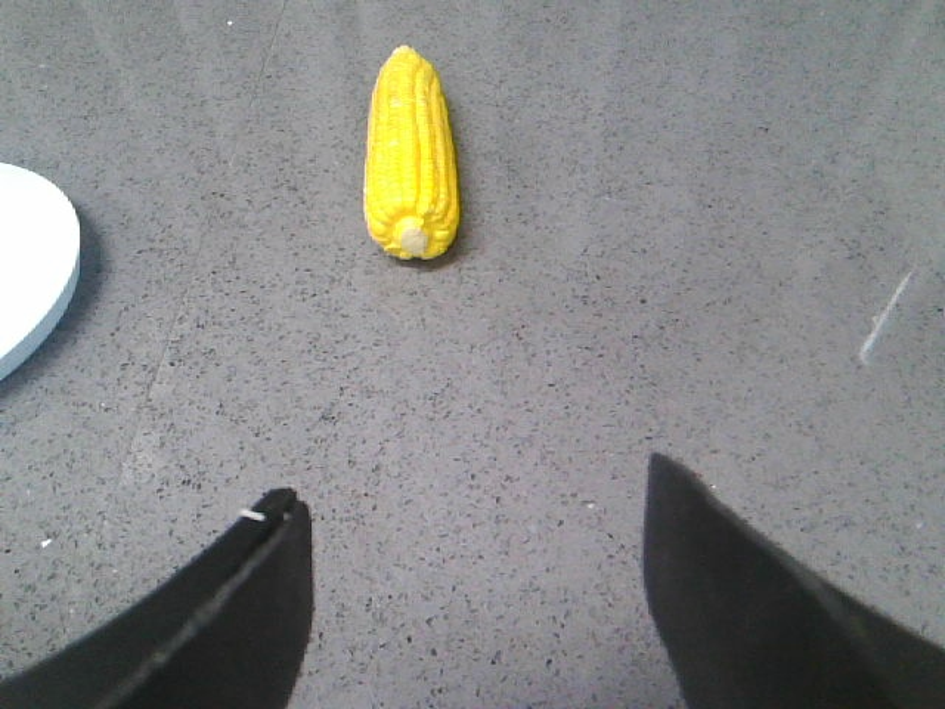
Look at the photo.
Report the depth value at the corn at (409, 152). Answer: 37.9 centimetres
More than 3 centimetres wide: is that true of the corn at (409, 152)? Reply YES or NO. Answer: YES
